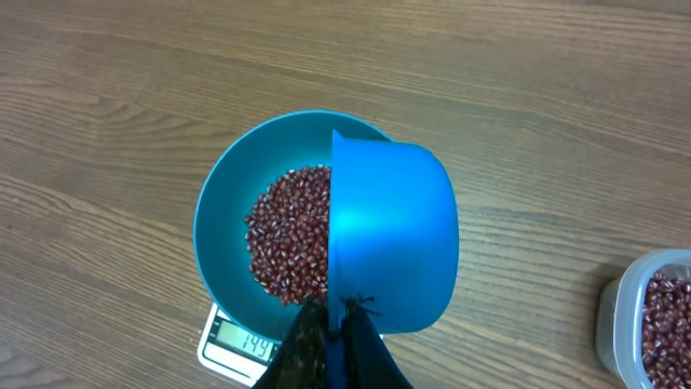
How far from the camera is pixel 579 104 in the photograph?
0.354m

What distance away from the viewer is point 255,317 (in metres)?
0.247

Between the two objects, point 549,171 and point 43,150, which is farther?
point 43,150

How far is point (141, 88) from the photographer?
421 millimetres

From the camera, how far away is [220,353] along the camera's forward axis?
308 millimetres

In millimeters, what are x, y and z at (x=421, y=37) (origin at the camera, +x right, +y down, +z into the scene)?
(91, -178, 398)

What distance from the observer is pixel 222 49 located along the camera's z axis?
42.5 cm

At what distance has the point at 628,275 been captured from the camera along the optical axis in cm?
24.3

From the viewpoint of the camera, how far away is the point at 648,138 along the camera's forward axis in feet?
1.104

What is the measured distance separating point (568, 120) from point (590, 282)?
15.9cm

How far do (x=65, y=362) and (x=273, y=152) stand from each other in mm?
291

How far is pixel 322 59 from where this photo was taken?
0.405m

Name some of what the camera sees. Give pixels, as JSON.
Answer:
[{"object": "blue scoop", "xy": [391, 243]}]

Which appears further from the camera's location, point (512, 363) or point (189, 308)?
point (189, 308)

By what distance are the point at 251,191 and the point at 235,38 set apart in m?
0.231

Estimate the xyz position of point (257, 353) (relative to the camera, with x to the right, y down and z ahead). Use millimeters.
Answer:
(-74, 141, 305)

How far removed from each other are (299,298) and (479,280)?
0.163m

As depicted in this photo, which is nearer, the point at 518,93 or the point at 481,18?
the point at 518,93
